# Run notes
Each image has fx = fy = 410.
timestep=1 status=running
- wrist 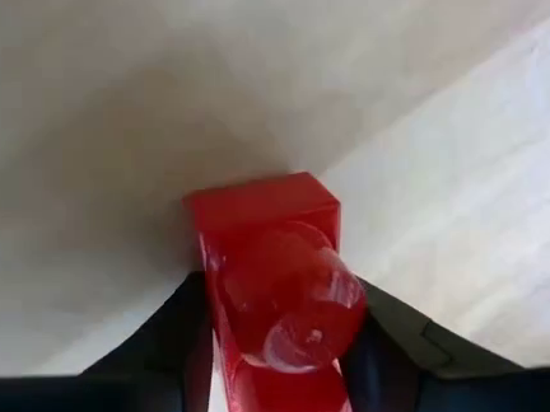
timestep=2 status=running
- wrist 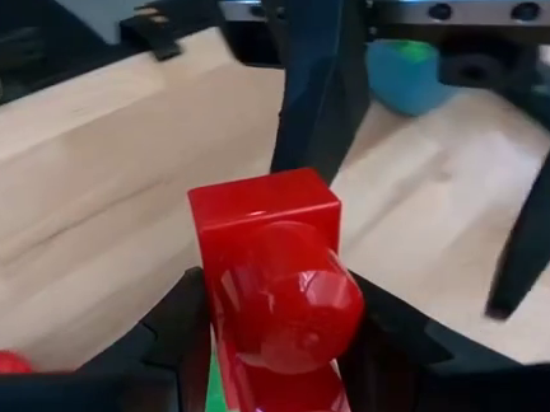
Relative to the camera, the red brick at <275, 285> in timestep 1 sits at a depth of 7 centimetres.
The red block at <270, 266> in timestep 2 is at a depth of 7 centimetres.
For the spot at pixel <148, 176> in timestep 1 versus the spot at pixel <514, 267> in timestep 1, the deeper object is the spot at pixel <514, 267> in timestep 1.
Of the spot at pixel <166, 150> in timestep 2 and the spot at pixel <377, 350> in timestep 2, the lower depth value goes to the spot at pixel <377, 350> in timestep 2.
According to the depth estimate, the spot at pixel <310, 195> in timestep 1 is 9 centimetres from the camera.
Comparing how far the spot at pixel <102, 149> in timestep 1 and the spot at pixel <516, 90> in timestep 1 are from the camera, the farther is the spot at pixel <516, 90> in timestep 1.
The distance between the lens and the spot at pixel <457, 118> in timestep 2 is 41 centimetres.
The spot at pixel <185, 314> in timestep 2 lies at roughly 8 centimetres from the camera.
